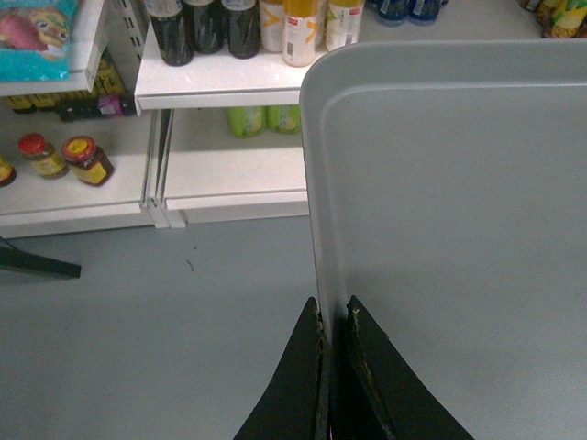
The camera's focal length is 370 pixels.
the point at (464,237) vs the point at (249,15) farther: the point at (249,15)
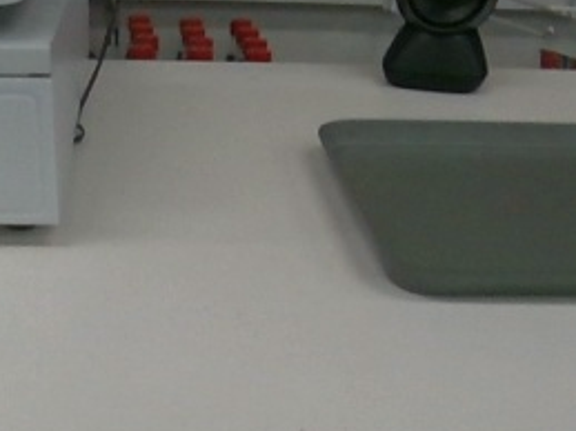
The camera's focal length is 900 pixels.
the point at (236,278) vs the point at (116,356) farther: the point at (236,278)
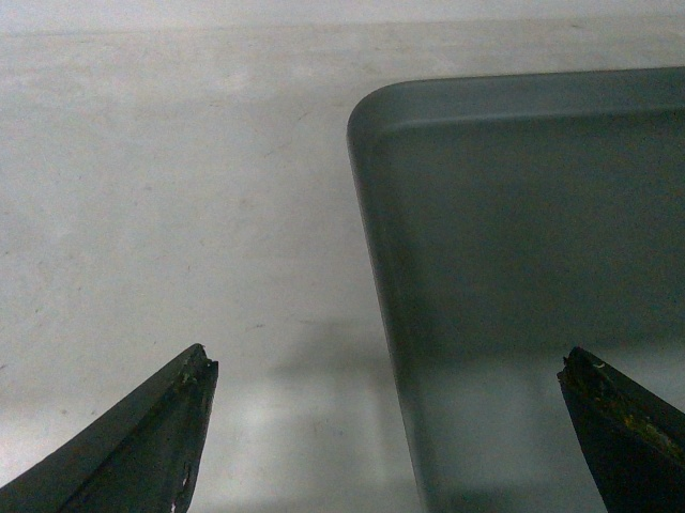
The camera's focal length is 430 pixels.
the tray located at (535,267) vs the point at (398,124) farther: the point at (398,124)
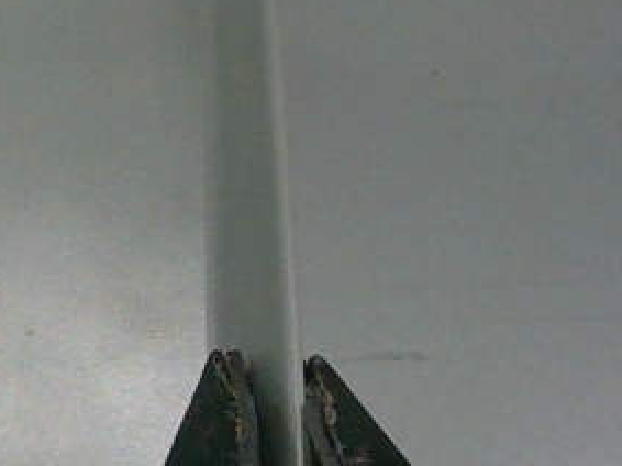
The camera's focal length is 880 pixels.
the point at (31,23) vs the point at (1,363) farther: the point at (31,23)
